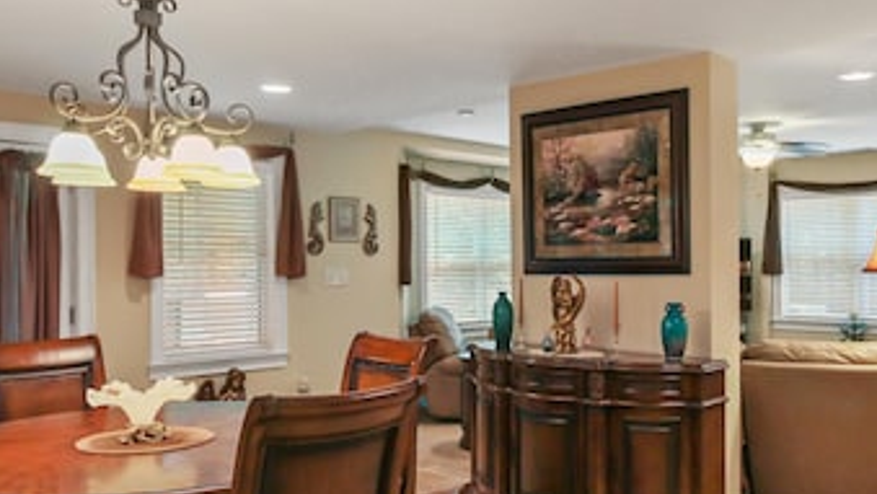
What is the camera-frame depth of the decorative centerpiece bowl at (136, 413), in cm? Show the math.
Edges: (87, 396), (196, 389)
Real size across the line of sight: about 33.7 cm
Size in the image = sqrt((196 - 87)^2 + (396 - 389)^2) = 109 px
Focal length: about 860 px
Depth = focal length * real size / size in the image = 860 * 33.7 / 109 = 265.9 cm
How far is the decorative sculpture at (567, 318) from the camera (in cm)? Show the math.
Edges: (568, 274), (568, 353)
Real size across the line of sight: about 39.3 cm
Size in the image = 353 - 274 = 79 px
Depth = focal length * real size / size in the image = 860 * 39.3 / 79 = 427.8 cm
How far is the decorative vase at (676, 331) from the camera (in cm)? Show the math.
Edges: (675, 301), (675, 361)
Real size across the line of sight: about 26.6 cm
Size in the image = 361 - 301 = 60 px
Depth = focal length * real size / size in the image = 860 * 26.6 / 60 = 381.3 cm
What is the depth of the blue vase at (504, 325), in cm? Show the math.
Edges: (503, 290), (503, 352)
Real size across the line of sight: about 31.2 cm
Size in the image = 352 - 290 = 62 px
Depth = focal length * real size / size in the image = 860 * 31.2 / 62 = 432.8 cm
